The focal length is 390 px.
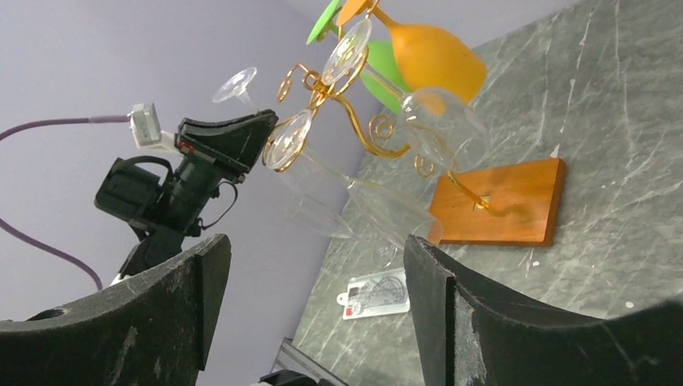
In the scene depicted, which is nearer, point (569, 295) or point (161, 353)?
point (161, 353)

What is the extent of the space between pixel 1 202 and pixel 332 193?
0.641m

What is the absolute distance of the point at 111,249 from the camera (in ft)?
2.391

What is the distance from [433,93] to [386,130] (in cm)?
11.1

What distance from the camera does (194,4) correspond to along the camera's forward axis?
81.5 cm

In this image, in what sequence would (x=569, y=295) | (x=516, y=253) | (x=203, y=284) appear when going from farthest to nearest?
(x=516, y=253), (x=569, y=295), (x=203, y=284)

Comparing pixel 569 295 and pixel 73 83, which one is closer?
pixel 569 295

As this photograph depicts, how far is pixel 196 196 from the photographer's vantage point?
0.509m

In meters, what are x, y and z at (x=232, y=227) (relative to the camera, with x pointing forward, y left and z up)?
(0.839, 0.236, -0.074)

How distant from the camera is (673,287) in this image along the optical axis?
37.9 cm

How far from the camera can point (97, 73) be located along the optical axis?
28.57 inches

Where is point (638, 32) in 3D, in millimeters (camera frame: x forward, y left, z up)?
(534, -398, 216)

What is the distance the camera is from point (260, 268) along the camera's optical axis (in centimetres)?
86.5

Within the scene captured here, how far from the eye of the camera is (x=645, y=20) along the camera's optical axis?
21.01 inches

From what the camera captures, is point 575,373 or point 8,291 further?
point 8,291

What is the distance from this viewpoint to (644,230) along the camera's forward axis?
16.54 inches

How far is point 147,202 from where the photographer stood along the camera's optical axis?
480 mm

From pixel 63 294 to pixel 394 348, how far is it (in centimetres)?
59.6

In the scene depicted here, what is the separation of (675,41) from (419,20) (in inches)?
17.74

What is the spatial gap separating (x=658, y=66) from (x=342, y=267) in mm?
613

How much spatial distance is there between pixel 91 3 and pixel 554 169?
2.766ft

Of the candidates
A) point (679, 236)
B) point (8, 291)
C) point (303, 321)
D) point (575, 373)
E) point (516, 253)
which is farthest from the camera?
point (303, 321)

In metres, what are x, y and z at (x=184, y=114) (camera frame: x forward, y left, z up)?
(0.800, 0.325, 0.162)
